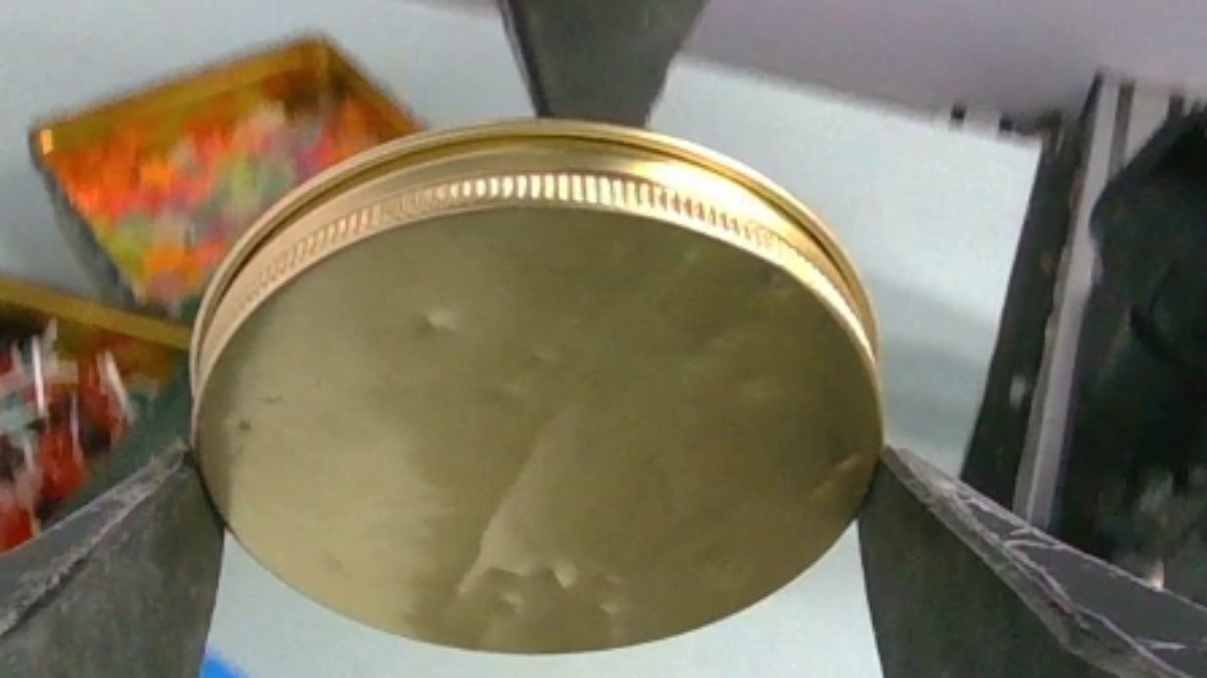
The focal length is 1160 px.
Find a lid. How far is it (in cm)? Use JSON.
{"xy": [533, 390], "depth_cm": 12.6}
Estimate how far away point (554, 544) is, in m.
0.141
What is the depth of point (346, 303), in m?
0.120
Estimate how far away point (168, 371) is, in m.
0.496
